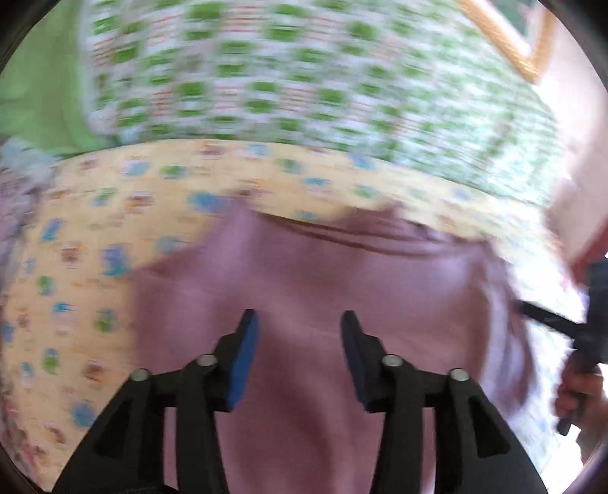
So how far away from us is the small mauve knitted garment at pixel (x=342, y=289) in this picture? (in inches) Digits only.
7.6
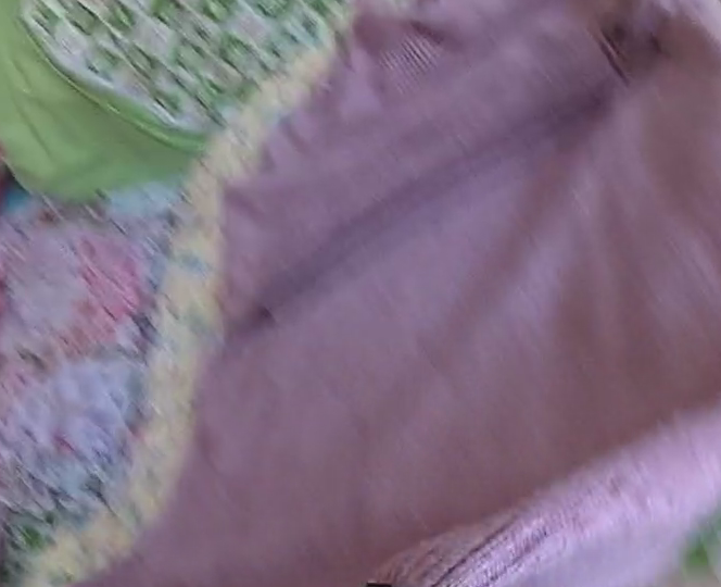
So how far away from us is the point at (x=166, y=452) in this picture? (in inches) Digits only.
24.4
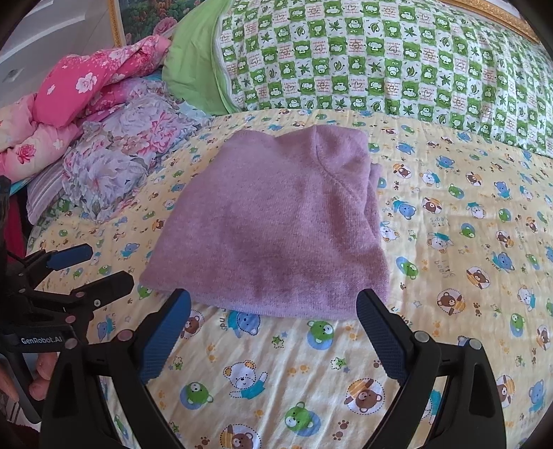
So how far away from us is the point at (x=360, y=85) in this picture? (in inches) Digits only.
15.1
